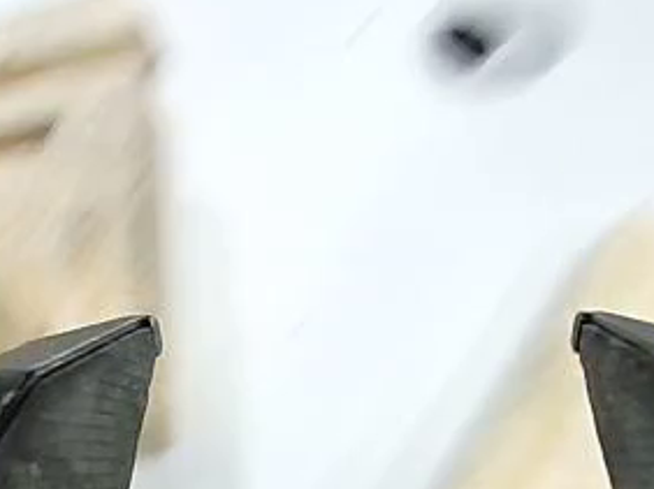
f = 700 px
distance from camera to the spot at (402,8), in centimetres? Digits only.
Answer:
31.0
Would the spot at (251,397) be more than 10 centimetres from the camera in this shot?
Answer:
yep
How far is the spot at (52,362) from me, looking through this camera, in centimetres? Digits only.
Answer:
7.6
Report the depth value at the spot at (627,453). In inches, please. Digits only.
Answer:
3.3
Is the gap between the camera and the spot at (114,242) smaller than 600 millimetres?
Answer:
yep
